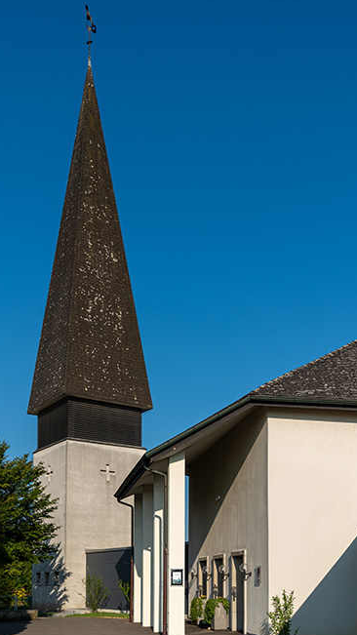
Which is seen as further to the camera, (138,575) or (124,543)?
(124,543)

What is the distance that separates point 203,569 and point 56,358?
22.0m

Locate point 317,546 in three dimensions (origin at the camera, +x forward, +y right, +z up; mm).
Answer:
(18344, 3312, -5461)

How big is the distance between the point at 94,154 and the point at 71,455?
19751 millimetres

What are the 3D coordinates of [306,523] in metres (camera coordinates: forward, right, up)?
(18.45, 3.07, -4.93)

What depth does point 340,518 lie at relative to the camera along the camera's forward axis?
60.9ft

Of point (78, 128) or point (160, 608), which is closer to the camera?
point (160, 608)

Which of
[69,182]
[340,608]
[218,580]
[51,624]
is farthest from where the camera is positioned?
[69,182]

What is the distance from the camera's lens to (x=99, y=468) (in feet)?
139

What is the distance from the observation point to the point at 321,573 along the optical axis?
716 inches

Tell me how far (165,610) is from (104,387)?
85.4 ft

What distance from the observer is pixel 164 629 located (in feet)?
59.3

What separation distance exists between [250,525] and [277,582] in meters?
1.88

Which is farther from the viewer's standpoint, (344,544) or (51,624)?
(51,624)

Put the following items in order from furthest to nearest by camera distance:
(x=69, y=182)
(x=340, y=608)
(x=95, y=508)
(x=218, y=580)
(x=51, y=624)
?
(x=69, y=182) → (x=95, y=508) → (x=51, y=624) → (x=218, y=580) → (x=340, y=608)

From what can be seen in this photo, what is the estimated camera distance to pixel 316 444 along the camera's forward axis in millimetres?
18959

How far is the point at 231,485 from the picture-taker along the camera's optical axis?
21440 millimetres

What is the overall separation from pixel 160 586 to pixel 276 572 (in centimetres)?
343

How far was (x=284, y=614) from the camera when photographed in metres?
17.4

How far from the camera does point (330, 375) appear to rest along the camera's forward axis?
19.9 metres

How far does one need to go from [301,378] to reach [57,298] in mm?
28635

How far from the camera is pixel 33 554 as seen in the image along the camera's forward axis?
3310 cm

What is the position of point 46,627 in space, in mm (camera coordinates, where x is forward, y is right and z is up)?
(25040, -4299, -10089)
